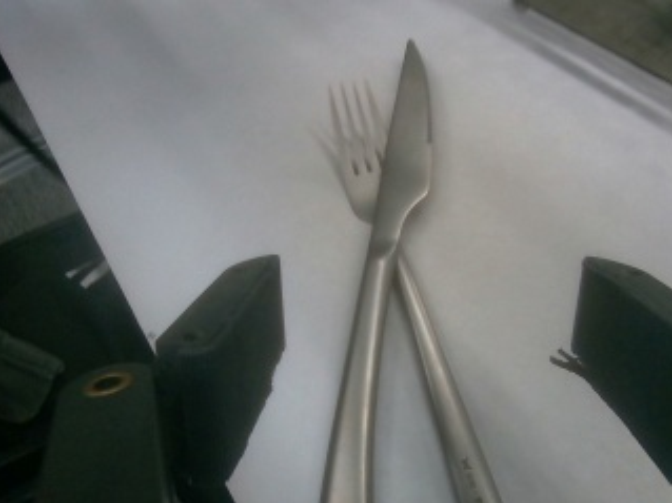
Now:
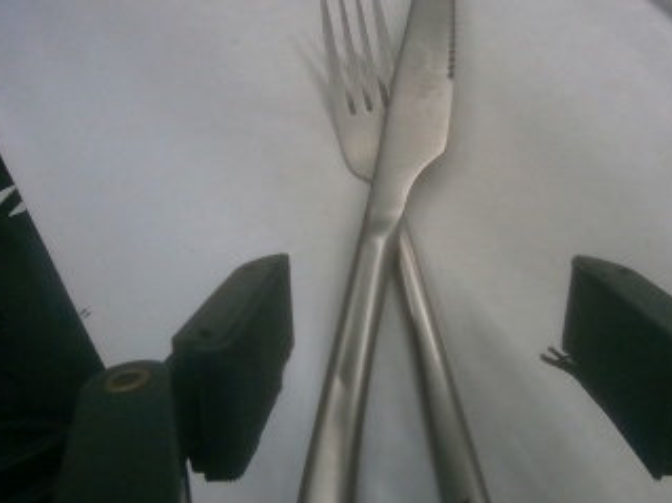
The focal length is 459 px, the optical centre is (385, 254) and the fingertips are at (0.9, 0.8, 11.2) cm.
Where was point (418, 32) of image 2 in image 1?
[403, 112]
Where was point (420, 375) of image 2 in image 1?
[424, 382]
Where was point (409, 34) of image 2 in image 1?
[397, 114]
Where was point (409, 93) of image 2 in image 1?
[400, 154]
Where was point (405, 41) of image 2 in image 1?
[394, 119]
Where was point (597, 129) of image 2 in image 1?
[550, 172]
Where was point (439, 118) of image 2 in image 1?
[423, 170]
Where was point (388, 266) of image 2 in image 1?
[389, 282]
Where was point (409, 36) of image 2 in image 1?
[397, 115]
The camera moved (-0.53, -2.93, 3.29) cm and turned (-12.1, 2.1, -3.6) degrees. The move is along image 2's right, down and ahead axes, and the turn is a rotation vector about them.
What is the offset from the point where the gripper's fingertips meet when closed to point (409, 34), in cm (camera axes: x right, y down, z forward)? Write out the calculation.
Match in image 1: (397, 114)
Lens distortion: small
With the camera's turn undone = (397, 114) rotated by (12.1, -2.1, 3.6) degrees = (393, 0)
Parallax in y = 0 - 34 = -34 px
Pixels from centre = 0 - 254 = -254 px
Depth = (focal length · move down - pixels from centre · move ahead) / parallax = (459 · (-2.93) - (-254) · 3.29) / (-34) = (-1344.87 - (-835.66)) / (-34) = -509.21 / (-34) = 15.0 cm
Right of the camera = (x - centre x) · depth / focal length = (409 - 385) · 15.0 / 459 = 0.8 cm
Down from the camera = (y - centre y) · depth / focal length = (34 - 254) · 15.0 / 459 = -7.2 cm
From the fingertips = (right, down, depth) - fingertips = (0.8, -7.2, 15.0) - (0.9, 0.8, 11.2) = (-0.1, -8.0, 3.8) cm
Would the fingertips close on that exact spot? no
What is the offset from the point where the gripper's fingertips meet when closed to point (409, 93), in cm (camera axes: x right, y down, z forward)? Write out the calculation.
Match in image 1: (400, 154)
Lens distortion: small
With the camera's turn undone = (400, 154) rotated by (12.1, -2.1, 3.6) degrees = (393, 47)
Parallax in y = 47 - 93 = -46 px
Pixels from centre = 47 - 254 = -207 px
Depth = (focal length · move down - pixels from centre · move ahead) / parallax = (459 · (-2.93) - (-207) · 3.29) / (-46) = (-1344.87 - (-681.03)) / (-46) = -663.84 / (-46) = 14.4 cm
Right of the camera = (x - centre x) · depth / focal length = (409 - 385) · 14.4 / 459 = 0.8 cm
Down from the camera = (y - centre y) · depth / focal length = (93 - 254) · 14.4 / 459 = -5.1 cm
From the fingertips = (right, down, depth) - fingertips = (0.8, -5.1, 14.4) - (0.9, 0.8, 11.2) = (-0.1, -5.9, 3.2) cm
Would the fingertips close on that exact spot? no
